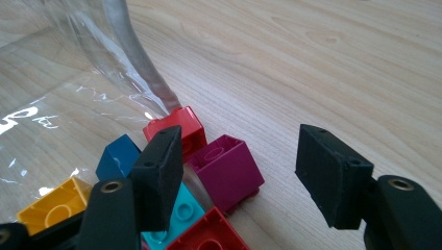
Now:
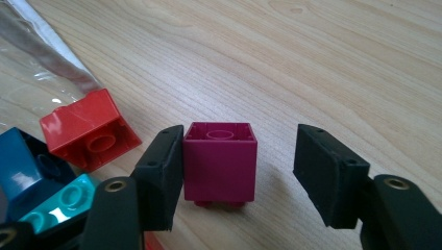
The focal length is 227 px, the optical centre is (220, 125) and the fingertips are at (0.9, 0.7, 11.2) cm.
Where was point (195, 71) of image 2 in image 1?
[247, 92]
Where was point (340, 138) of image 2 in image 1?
[375, 150]
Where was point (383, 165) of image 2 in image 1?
[414, 174]
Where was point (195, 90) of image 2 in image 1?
[249, 107]
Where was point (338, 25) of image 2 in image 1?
[369, 53]
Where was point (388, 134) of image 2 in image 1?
[418, 149]
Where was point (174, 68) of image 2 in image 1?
[230, 89]
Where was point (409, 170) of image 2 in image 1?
[438, 179]
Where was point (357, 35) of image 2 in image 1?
[386, 62]
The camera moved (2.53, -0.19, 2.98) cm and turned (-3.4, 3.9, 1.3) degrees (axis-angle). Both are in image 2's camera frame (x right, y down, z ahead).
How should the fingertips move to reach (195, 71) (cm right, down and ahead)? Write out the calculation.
Same point in image 1: (247, 92)
Lens distortion: small
With the camera's turn undone = (247, 92) rotated by (3.4, -3.9, -1.3) degrees = (231, 78)
Shift in x = 231 - 195 = 36 px
Pixels from centre = 231 - 220 = 11 px
Depth = (focal length × move right - pixels from centre × move ahead) / shift = (227 × 2.53 - 11 × 2.98) / 36 = (574.31 - 32.78) / 36 = 541.53 / 36 = 15.0 cm
Right of the camera = (x - centre x) × depth / focal length = (195 - 220) × 15.0 / 227 = -1.7 cm
Down from the camera = (y - centre y) × depth / focal length = (71 - 125) × 15.0 / 227 = -3.6 cm
From the fingertips = (right, down, depth) - fingertips = (-1.7, -3.6, 15.0) - (0.9, 0.7, 11.2) = (-2.6, -4.3, 3.8) cm
Between the fingers? no
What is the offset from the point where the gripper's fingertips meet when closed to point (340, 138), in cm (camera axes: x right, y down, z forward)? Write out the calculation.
Same point in image 1: (375, 150)
Lens distortion: small
With the camera's turn undone = (375, 150) rotated by (3.4, -3.9, -1.3) degrees = (353, 132)
Shift in x = 353 - 340 = 13 px
Pixels from centre = 353 - 220 = 133 px
Depth = (focal length × move right - pixels from centre × move ahead) / shift = (227 × 2.53 - 133 × 2.98) / 13 = (574.31 - 396.34) / 13 = 177.97 / 13 = 13.7 cm
Right of the camera = (x - centre x) × depth / focal length = (340 - 220) × 13.7 / 227 = 7.2 cm
Down from the camera = (y - centre y) × depth / focal length = (138 - 125) × 13.7 / 227 = 0.8 cm
From the fingertips = (right, down, depth) - fingertips = (7.2, 0.8, 13.7) - (0.9, 0.7, 11.2) = (6.3, 0.1, 2.5) cm
Between the fingers? no
